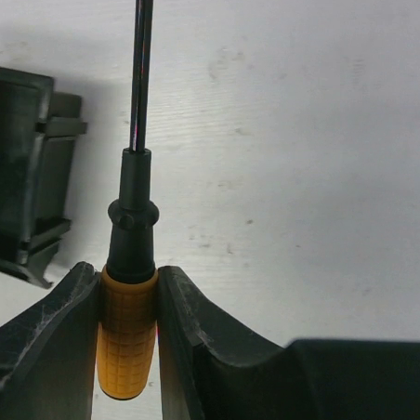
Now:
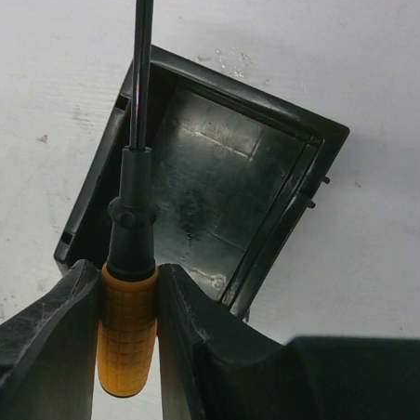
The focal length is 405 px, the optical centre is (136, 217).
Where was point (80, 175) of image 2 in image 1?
out of view
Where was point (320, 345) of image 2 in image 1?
on the gripper
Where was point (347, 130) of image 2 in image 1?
[52, 80]
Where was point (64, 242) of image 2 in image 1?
out of view
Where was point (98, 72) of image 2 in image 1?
out of view
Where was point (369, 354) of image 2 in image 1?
on the gripper
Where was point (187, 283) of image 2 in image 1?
on the gripper
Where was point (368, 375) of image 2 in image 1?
on the gripper
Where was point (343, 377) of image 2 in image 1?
on the gripper
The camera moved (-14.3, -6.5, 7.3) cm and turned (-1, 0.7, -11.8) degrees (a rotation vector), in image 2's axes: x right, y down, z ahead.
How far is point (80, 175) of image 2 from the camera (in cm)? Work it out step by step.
Same point in image 1: out of view, so can't triangulate
Estimated depth ≈ 32.9 cm
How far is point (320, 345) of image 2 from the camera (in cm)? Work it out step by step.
Same point in image 1: it moves with the camera, so can't triangulate
Estimated depth ≈ 3.3 cm
